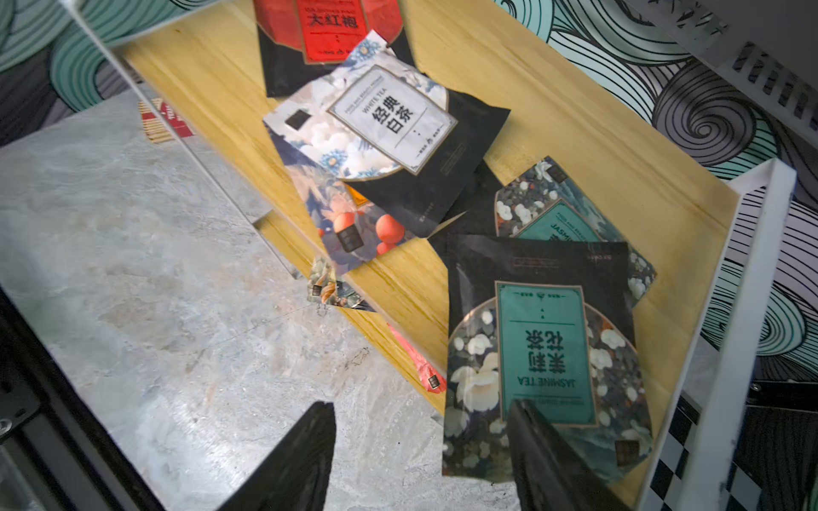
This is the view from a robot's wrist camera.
Question: How far in front of the end effector tip, along its axis, is the teal jasmine tea bag at <541, 323>? Measure in centimeters.
Answer: Looks like 3.7 centimeters.

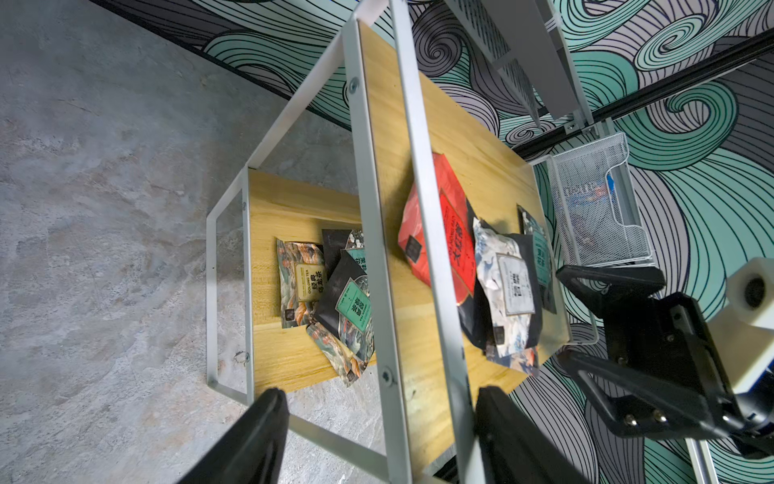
Question: How far in front of the end effector tip, along its axis, is the white frame bar at <221, 205>? Measure in centimeters.
Answer: Looks like 25.9 centimeters.

